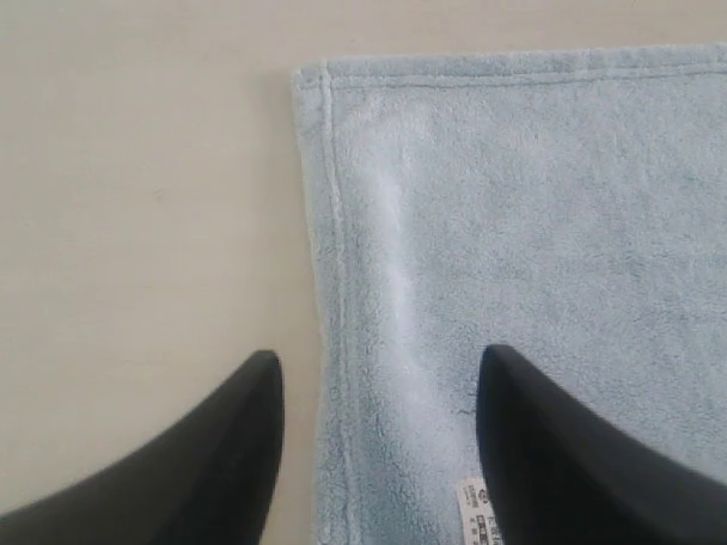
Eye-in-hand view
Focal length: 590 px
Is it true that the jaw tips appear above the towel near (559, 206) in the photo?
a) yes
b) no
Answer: b) no
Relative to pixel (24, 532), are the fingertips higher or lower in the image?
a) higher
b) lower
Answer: a) higher
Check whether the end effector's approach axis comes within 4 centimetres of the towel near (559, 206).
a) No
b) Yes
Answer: a) No
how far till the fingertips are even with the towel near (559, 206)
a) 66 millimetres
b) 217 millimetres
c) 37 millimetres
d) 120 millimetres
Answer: b) 217 millimetres
